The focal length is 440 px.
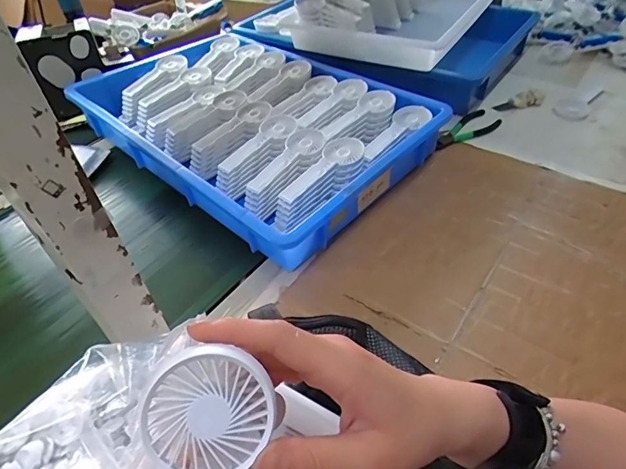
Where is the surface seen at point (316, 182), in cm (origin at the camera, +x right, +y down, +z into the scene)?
(0.5, -6.8, 56.9)

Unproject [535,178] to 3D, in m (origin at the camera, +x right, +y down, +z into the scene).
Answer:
(0.330, -0.082, 0.650)

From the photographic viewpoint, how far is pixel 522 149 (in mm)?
801

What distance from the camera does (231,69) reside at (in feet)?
2.621

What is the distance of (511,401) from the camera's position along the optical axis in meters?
0.270

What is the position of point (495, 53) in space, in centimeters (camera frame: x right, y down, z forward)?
(36.6, -36.2, 87.7)

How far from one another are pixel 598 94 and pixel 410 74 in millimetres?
367

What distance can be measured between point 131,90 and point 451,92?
21.69 inches

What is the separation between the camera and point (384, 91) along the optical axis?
0.679m

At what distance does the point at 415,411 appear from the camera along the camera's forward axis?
0.697 ft

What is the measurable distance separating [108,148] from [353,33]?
46.3 centimetres

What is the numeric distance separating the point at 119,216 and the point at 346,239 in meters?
0.389

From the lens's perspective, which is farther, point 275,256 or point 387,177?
point 387,177

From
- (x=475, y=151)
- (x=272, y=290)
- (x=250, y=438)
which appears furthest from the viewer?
(x=475, y=151)

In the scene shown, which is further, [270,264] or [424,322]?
[270,264]

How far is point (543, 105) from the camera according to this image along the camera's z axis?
2.632ft

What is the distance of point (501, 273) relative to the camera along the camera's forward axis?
53.7 cm

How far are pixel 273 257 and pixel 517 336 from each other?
0.955 ft

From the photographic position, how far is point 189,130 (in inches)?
26.65

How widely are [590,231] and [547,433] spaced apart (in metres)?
0.392

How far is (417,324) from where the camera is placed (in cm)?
49.0

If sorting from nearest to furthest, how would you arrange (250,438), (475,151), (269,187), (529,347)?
1. (250,438)
2. (529,347)
3. (269,187)
4. (475,151)

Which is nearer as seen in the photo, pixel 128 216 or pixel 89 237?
pixel 89 237
